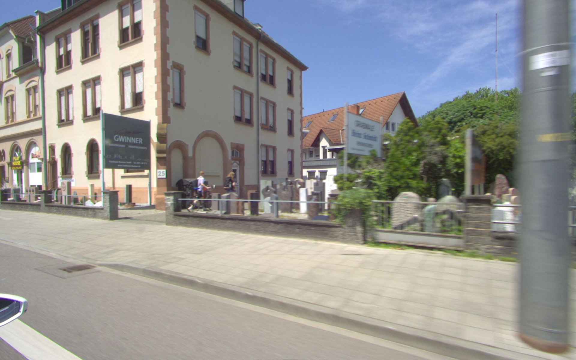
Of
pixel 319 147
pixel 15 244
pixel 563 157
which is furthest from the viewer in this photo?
pixel 319 147

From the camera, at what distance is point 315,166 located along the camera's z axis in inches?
1263

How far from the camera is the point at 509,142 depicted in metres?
11.9

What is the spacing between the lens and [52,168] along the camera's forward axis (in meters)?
20.3

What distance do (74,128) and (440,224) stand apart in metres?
21.2

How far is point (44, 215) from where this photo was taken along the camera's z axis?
12.7 m

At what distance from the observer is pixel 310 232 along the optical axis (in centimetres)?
676

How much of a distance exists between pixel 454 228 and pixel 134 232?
26.2 feet

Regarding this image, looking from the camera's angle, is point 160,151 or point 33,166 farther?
point 33,166

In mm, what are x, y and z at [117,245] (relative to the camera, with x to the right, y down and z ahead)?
(-4064, 1367, 7001)

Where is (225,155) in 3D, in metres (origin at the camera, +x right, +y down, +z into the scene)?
(-3.90, -1.76, 18.24)

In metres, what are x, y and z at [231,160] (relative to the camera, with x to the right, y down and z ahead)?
(-3.60, -1.49, 18.55)

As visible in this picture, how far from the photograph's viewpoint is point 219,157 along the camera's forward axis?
58.9 ft

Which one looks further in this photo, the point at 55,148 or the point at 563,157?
the point at 55,148

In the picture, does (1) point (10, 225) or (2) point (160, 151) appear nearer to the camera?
(1) point (10, 225)

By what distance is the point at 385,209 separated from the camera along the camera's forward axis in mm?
7072

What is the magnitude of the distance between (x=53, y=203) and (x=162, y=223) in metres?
7.76

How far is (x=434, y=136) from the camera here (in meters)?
8.31

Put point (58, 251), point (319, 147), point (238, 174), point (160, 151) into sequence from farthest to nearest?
point (319, 147) > point (238, 174) > point (160, 151) > point (58, 251)

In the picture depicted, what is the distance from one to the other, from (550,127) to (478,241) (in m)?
3.16

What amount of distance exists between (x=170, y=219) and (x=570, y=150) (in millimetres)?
9294

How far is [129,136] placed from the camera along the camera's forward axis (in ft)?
42.9

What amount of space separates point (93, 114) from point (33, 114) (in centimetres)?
869
